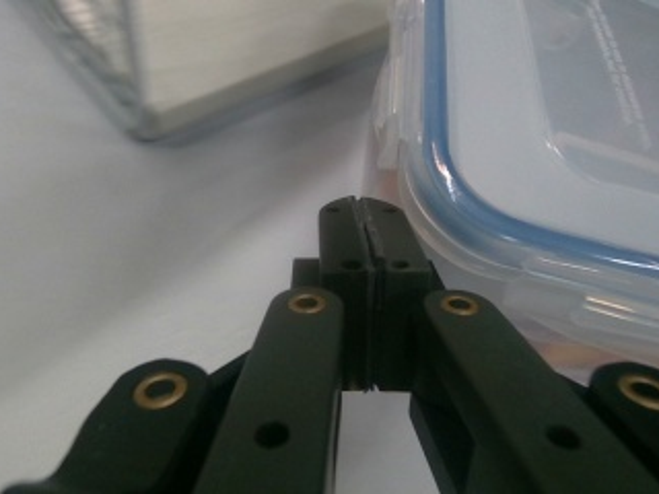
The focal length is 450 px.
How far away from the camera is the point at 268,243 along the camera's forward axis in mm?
139

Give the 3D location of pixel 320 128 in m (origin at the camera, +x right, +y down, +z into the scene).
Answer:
(-0.004, -0.045, 0.170)

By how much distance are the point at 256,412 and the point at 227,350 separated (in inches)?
2.62

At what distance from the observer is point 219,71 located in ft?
0.510

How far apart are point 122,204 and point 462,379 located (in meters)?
0.112

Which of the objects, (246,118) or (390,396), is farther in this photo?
(246,118)

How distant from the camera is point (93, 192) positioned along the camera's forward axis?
133mm

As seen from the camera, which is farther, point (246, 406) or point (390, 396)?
point (390, 396)

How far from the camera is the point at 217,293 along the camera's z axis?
0.126 m

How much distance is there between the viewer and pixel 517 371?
0.062 metres

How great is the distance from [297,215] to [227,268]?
0.030 m

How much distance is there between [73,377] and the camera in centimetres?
10.7

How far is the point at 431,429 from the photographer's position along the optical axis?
0.242 ft

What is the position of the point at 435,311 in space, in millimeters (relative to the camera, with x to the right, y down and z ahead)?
(18, 11, 75)

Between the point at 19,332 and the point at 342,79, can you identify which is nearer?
the point at 19,332

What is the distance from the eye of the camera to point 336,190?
0.156m

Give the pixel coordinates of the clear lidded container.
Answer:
[600,155]
